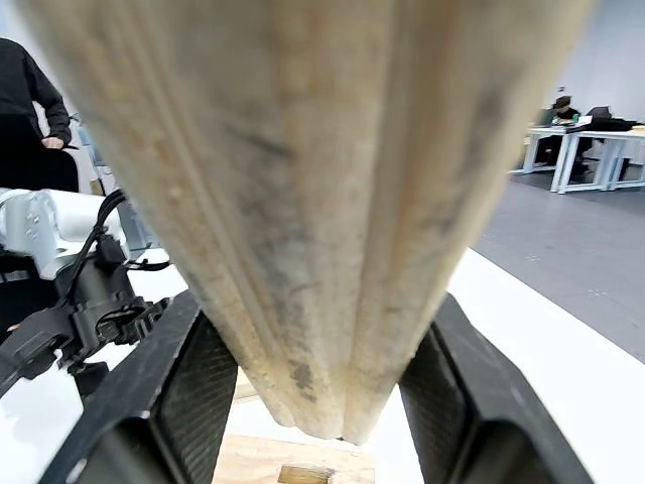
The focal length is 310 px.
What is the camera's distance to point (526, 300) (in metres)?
0.44

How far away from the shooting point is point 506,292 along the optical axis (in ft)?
1.51
